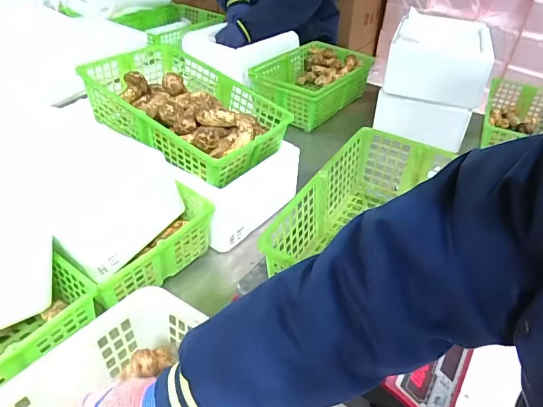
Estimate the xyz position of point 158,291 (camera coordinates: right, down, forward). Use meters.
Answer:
(-0.123, 0.097, 0.471)

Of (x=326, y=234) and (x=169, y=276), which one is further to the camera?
(x=169, y=276)

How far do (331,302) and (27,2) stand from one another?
157.9 cm

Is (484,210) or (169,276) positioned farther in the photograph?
(169,276)

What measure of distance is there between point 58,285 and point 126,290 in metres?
0.10

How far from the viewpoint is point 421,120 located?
0.98 metres

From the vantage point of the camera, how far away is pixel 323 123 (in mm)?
1104

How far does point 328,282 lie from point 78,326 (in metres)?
0.38

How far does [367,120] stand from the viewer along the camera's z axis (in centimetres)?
115.5

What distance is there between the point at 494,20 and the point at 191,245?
1.77 m

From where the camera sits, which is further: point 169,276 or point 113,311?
point 169,276

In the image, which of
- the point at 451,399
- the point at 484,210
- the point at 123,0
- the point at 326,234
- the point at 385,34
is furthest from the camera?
the point at 385,34

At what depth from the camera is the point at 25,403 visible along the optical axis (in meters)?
0.39

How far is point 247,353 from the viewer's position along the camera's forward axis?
30.9cm

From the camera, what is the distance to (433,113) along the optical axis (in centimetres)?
97.1

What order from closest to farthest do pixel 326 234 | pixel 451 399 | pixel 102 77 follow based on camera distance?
pixel 451 399
pixel 326 234
pixel 102 77

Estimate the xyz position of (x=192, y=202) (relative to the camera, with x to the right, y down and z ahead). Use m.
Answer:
(-0.129, -0.001, 0.710)

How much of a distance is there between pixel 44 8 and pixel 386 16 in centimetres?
143.6

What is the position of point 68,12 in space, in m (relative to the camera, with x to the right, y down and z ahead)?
(-0.678, -0.640, 1.479)

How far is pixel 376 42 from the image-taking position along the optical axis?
2.11m

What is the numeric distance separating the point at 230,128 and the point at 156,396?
514 millimetres

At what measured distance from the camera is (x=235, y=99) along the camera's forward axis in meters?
0.83

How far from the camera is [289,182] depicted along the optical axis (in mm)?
914
